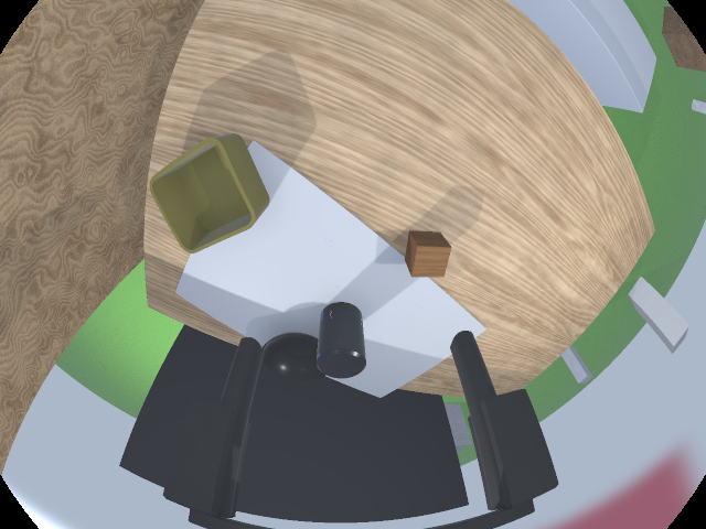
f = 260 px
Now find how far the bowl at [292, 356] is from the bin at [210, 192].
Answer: Measured point to point, the bin at [210, 192] and the bowl at [292, 356] are 0.358 meters apart.
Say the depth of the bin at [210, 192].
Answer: From where the picture was taken, the bin at [210, 192] is about 0.316 meters away.
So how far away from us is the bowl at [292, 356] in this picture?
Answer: From the lens, the bowl at [292, 356] is about 0.501 meters away.
